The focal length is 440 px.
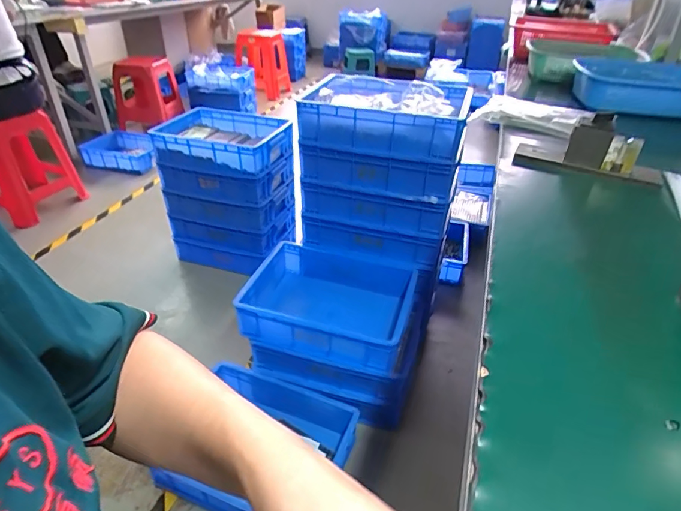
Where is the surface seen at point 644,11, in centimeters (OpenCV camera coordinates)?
(82.2, -66.0, 119.1)

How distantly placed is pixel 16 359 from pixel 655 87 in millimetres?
1090

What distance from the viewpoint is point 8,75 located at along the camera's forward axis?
1.618 metres

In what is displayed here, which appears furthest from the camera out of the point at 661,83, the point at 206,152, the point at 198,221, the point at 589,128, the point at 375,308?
the point at 198,221

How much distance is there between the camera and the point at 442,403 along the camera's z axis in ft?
4.026

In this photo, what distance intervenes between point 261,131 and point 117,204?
0.848 meters

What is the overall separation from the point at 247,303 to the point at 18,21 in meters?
1.572

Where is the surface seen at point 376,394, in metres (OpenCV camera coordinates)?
(0.087, 0.340, 1.073)

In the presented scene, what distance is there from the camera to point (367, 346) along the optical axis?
3.186ft

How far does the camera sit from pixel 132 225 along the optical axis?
2228mm

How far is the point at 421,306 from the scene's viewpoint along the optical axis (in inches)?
47.59

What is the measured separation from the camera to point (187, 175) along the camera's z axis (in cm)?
148.9

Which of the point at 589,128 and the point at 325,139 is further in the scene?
the point at 325,139

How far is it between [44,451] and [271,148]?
4.441 feet

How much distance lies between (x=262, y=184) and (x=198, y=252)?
413 millimetres

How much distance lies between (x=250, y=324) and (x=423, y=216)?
1.681ft

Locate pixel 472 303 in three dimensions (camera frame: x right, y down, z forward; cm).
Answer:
(46.9, 17.2, 156.8)

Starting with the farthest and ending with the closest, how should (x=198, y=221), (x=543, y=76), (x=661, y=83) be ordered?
(x=198, y=221) → (x=543, y=76) → (x=661, y=83)

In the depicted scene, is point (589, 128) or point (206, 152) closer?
point (589, 128)

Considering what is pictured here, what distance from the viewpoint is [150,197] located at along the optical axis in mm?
2176

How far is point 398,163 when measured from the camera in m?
1.069

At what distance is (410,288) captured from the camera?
1205 mm
